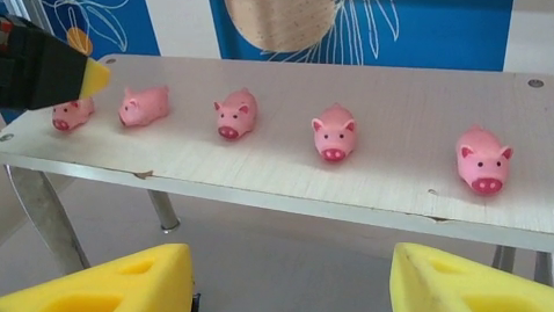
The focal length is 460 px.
Is the top board at pixel 403,98 located at the right of the gripper, in this picture?
(A) No
(B) Yes
Answer:
B
Along the line the hand is pointing, how far ahead of the fingertips does the top board at pixel 403,98 lie?
(A) 18 centimetres
(B) 7 centimetres
(C) 29 centimetres
(D) 12 centimetres
Answer:
C
